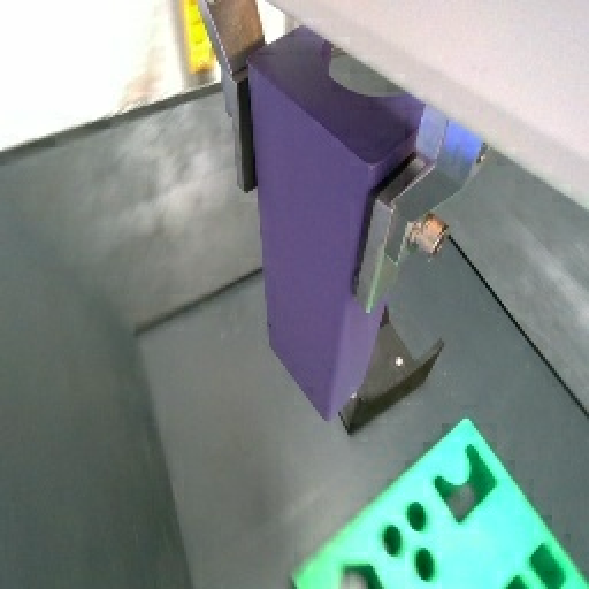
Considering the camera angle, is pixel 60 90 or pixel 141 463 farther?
pixel 60 90

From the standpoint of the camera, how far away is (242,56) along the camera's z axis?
0.436 ft

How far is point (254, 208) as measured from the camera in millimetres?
534

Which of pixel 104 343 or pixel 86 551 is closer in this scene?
pixel 86 551

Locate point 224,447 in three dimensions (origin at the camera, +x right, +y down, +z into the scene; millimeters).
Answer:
(-75, 134, 426)

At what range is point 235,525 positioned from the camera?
387 millimetres

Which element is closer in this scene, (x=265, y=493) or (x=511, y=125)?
(x=511, y=125)

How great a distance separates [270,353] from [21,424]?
0.27 metres

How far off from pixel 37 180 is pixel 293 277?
16.23 inches

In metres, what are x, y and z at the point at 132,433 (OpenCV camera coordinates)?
(-0.171, 0.113, 0.394)

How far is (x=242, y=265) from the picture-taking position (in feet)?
1.75

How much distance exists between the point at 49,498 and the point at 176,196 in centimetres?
30.5

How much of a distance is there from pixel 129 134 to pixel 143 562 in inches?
14.91

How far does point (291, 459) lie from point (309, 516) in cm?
5.2

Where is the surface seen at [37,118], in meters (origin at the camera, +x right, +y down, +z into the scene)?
(-0.341, -0.183, 0.486)

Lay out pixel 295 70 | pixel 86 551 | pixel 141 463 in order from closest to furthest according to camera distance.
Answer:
pixel 295 70, pixel 86 551, pixel 141 463

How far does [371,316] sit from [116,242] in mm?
398

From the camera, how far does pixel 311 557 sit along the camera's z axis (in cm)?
37.5

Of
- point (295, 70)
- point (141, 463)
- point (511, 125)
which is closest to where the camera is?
point (511, 125)

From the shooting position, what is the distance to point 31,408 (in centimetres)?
32.4

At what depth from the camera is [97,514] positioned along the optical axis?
32.0cm

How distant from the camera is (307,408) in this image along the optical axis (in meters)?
0.45

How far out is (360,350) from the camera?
19.8 cm
